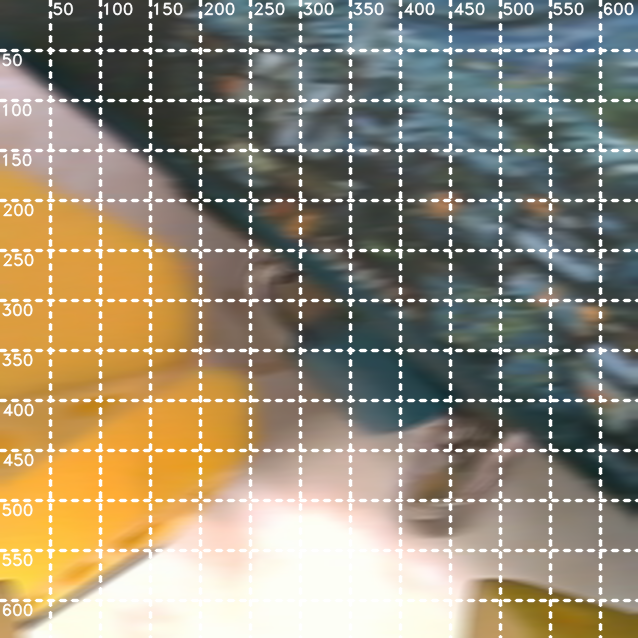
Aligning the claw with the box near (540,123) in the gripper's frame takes 3.0 centimeters to the right and 5.9 centimeters up.
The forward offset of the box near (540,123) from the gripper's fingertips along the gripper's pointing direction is 0.8 centimeters.
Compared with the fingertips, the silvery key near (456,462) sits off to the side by 4.3 centimeters to the right.
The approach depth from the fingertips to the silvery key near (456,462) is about 5.4 centimeters.
